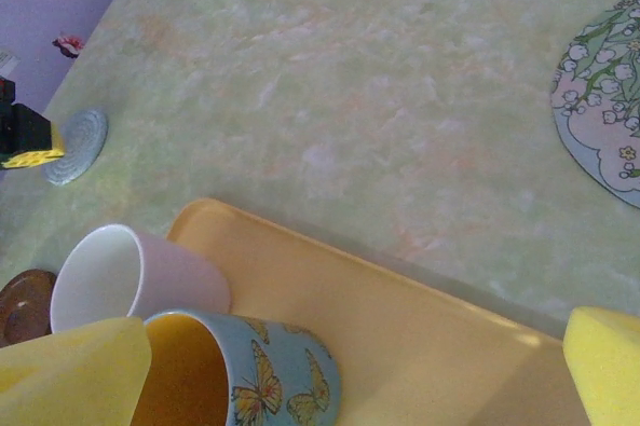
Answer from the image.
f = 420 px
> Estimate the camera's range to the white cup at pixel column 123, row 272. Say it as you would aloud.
thirty centimetres
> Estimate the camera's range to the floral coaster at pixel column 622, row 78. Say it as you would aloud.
twenty-eight centimetres
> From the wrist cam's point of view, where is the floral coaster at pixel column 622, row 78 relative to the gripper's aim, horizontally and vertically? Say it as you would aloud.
eighteen centimetres to the right, one centimetre up
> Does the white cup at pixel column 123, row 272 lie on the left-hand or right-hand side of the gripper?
left
